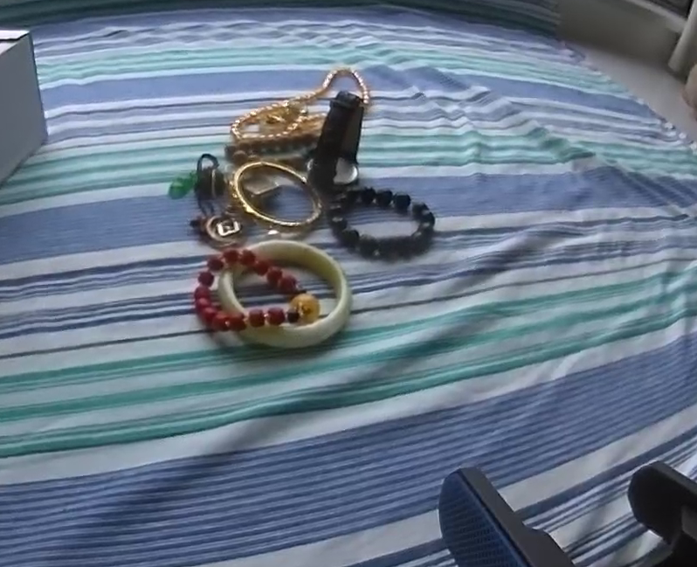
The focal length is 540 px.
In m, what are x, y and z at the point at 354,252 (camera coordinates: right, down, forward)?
(0.004, -0.020, 0.353)

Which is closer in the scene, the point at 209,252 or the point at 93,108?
the point at 209,252

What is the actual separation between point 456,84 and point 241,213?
0.356 meters

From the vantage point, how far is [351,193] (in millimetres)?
387

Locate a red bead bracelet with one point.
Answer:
(238, 286)

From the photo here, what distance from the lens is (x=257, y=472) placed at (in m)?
0.237

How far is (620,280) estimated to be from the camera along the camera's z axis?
1.329 ft

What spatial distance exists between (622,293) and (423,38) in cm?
45.3

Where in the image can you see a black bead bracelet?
(383, 224)

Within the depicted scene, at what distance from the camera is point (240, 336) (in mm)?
287

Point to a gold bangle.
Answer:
(275, 190)

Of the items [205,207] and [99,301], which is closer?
[99,301]

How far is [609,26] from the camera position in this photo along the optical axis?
93.8 cm

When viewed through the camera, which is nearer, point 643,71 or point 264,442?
point 264,442

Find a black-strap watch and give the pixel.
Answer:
(339, 137)

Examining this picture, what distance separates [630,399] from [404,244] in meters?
0.187

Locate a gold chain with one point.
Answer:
[298,114]

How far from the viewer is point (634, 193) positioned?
51.3cm

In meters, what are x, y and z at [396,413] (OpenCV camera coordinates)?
(0.027, 0.066, 0.275)

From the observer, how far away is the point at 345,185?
39.3 cm

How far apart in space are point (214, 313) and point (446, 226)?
0.625 feet

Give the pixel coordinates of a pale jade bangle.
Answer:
(291, 299)

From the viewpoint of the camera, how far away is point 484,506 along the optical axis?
0.099 meters
